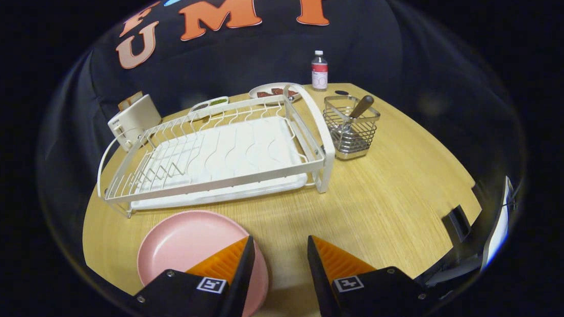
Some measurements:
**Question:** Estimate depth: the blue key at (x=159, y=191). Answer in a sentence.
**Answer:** I don't see the blue key anywhere in the frame.

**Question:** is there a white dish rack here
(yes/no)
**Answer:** Yes

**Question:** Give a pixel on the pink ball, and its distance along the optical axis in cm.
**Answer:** I'd need a view that shows the pink ball, and this one doesn't.

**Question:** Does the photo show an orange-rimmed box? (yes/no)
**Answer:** No

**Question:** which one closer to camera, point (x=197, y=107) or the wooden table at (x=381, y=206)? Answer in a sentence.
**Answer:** The wooden table at (x=381, y=206) is closer to the camera.

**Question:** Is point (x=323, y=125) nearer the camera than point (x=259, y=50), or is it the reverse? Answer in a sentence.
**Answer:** The closer one is point (x=323, y=125).

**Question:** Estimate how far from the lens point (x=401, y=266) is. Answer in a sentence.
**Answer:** It's 12.3 cm away.

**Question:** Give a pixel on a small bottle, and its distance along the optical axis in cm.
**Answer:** (x=319, y=71), 49.7 cm

